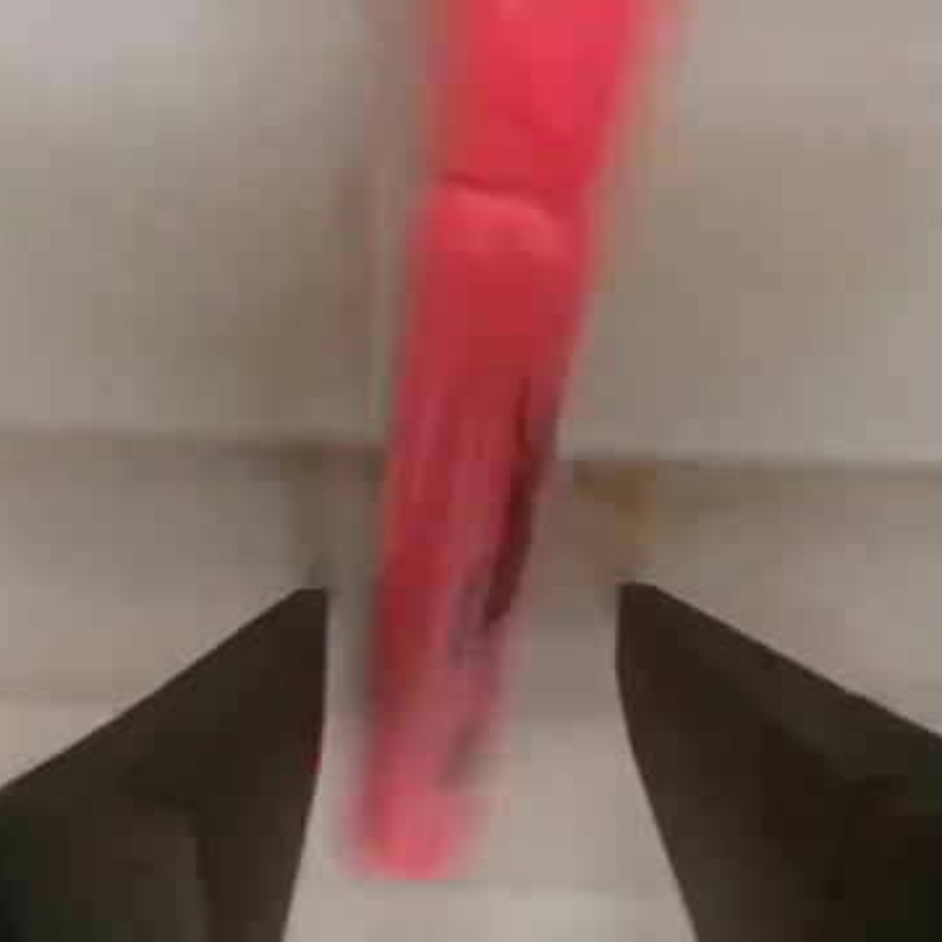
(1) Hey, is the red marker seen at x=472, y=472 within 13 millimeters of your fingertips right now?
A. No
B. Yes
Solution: A.
